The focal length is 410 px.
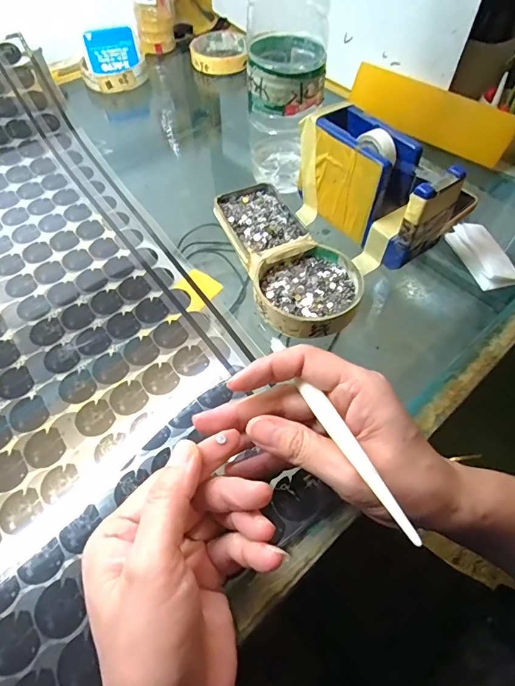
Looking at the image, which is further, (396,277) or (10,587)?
(396,277)

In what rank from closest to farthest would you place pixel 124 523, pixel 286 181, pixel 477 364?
pixel 124 523 < pixel 477 364 < pixel 286 181

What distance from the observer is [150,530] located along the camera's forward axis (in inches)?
6.82

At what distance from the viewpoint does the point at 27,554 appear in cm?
22.9

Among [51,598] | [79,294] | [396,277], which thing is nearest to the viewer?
[51,598]

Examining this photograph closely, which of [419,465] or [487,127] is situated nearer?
[419,465]

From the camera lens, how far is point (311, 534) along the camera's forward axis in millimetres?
242

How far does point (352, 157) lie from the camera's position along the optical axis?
321 mm

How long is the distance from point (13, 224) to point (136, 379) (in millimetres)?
223

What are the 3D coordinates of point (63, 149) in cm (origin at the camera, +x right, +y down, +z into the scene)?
(-21.2, -21.1, 45.0)

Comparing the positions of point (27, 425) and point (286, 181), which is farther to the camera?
point (286, 181)

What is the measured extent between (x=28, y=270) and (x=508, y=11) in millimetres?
557

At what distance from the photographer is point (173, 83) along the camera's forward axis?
2.126 ft

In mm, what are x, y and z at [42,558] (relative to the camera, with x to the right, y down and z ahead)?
(-119, 119, 228)

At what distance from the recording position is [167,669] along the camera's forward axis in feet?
0.506

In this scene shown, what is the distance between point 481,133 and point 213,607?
499 millimetres

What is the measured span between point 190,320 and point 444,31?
1.279 ft

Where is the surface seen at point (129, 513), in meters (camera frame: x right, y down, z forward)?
(-0.060, 0.081, 0.195)

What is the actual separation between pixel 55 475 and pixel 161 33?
0.611 metres

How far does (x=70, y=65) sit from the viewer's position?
1.884 feet

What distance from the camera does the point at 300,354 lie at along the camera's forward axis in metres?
0.217

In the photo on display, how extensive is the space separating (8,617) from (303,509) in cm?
16.4

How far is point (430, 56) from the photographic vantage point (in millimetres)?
438
